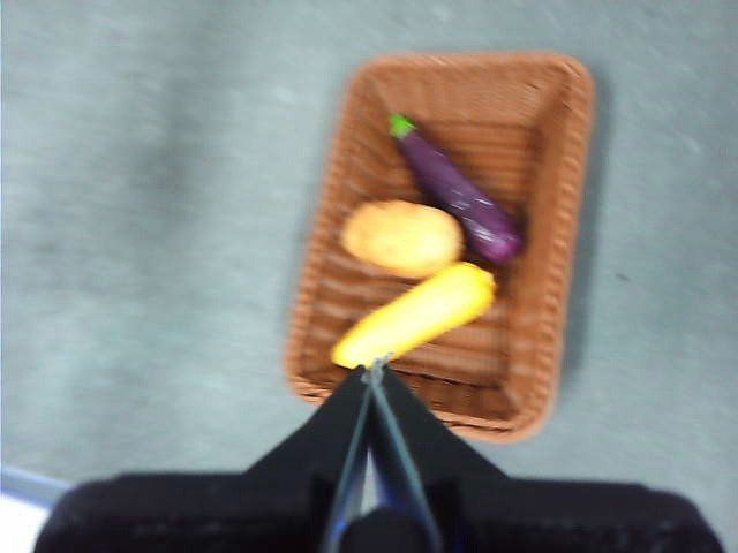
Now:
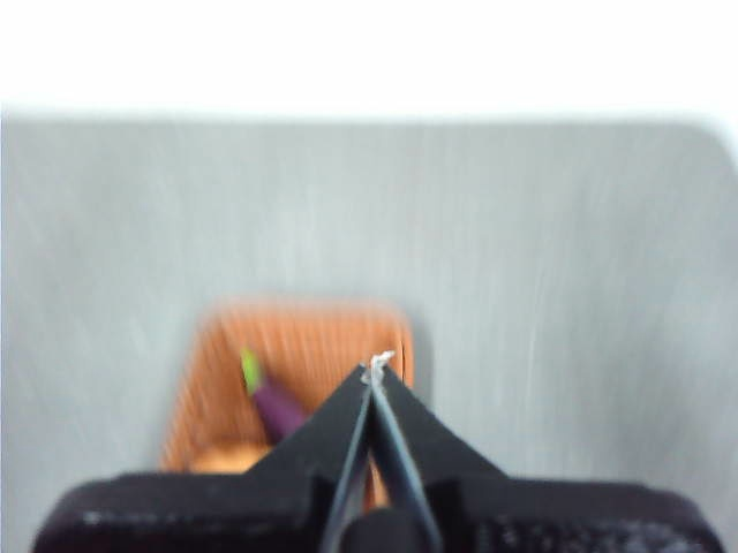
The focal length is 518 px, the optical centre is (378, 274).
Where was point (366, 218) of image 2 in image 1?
out of view
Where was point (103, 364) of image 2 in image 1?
[258, 129]
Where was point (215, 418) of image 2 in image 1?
[366, 179]
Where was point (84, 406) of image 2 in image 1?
[246, 168]
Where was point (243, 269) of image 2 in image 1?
[390, 25]
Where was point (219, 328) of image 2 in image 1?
[367, 87]
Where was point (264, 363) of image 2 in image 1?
[414, 127]
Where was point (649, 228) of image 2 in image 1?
out of view
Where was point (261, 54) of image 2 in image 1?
out of view
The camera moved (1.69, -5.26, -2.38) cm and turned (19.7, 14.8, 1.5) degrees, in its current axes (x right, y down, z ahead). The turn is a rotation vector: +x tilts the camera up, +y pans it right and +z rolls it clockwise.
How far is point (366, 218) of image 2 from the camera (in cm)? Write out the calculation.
Same point in image 1: out of view, so can't triangulate
Estimated depth ≈ 62.2 cm
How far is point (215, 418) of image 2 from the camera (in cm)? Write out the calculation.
Same point in image 1: (366, 179)
Lens distortion: small
Without the rotation = (366, 179) rotated by (-19.7, -14.8, -1.5) degrees = (227, 362)
Shift in y = 362 − 418 = -56 px
Pixels from centre = 362 − 274 = 88 px
Depth = (focal length × move down − pixels from centre × move ahead) / shift = (518 × (-5.26) − 88 × (-2.38)) / (-56) = (-2724.68 − (-209.44)) / (-56) = -2515.24 / (-56) = 44.9 cm
